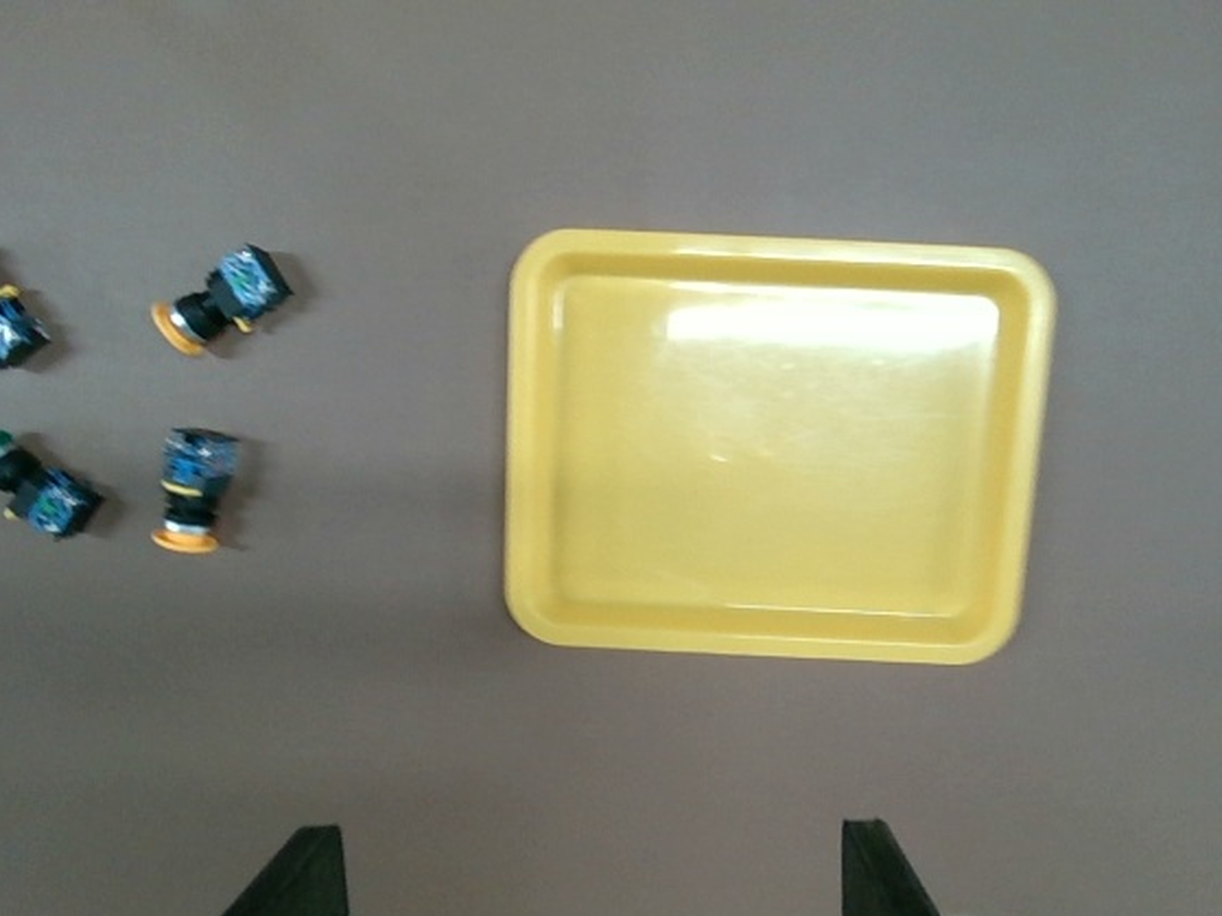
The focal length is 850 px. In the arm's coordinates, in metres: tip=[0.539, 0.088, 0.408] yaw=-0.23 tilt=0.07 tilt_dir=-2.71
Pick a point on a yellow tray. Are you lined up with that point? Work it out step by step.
Yellow tray: pixel (777, 449)
Where the gripper would land: (661, 519)
Gap right in the image ≈ 0.076 m
Gap up in the image ≈ 0.048 m
Image right, in the arm's axes = (cos(yaw), sin(yaw)) = (cos(-0.23), sin(-0.23)) = (0.974, -0.228)
Image up, in the arm's axes = (-sin(yaw), cos(yaw)) = (0.228, 0.974)
Move = gap right × image right + gap up × image up = 0.076 × (0.974, -0.228) + 0.048 × (0.228, 0.974) = (0.085, 0.029) m
New position = tip + move = (0.539, 0.088) + (0.085, 0.029) = (0.624, 0.117) m
Distance to move = √(0.085² + 0.029²) = 0.090 m
Lined up (within 0.02 m)? 0.090 ≥ 0.02, so no
